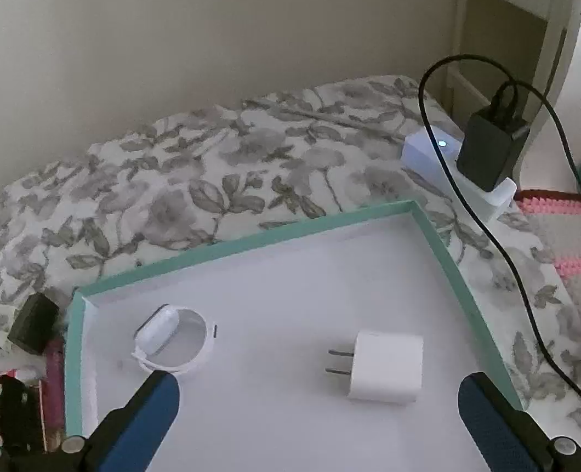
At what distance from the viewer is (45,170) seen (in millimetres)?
436

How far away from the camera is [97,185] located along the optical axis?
1.234 feet

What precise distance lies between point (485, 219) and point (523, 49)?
0.838 feet

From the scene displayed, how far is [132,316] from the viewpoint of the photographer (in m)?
0.252

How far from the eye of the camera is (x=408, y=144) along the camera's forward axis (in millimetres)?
309

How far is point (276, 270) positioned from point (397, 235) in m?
0.103

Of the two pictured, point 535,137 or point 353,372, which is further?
point 535,137

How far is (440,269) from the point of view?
237mm

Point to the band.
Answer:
(172, 341)

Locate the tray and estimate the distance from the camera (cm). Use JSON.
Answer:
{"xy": [75, 343], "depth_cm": 21.9}

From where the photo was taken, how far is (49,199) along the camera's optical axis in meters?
0.385

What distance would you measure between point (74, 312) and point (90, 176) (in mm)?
236

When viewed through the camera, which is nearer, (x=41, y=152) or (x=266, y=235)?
(x=266, y=235)

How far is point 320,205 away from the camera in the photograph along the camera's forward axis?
0.303 metres

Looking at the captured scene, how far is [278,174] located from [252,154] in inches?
2.19

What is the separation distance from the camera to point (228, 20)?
1.317ft

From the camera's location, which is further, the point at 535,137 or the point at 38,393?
the point at 535,137

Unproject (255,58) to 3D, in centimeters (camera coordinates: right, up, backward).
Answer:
(-5.5, 26.2, -44.9)

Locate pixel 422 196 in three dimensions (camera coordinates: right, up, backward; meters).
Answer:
(0.122, 0.039, -0.297)

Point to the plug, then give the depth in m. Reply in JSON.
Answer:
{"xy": [383, 367], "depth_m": 0.179}
